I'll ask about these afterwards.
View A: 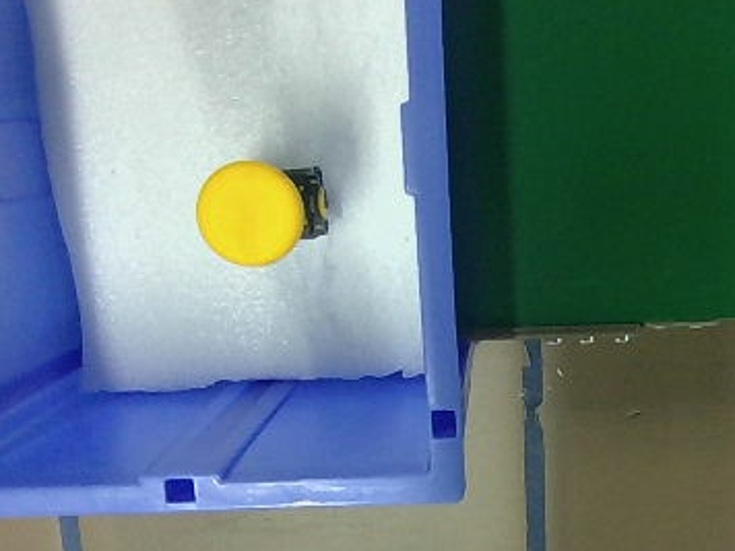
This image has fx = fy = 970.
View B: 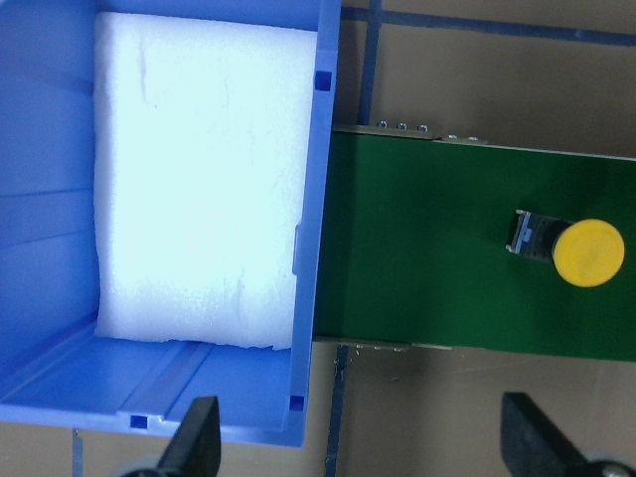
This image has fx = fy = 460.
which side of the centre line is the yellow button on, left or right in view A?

Left

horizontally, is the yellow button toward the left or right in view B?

Right

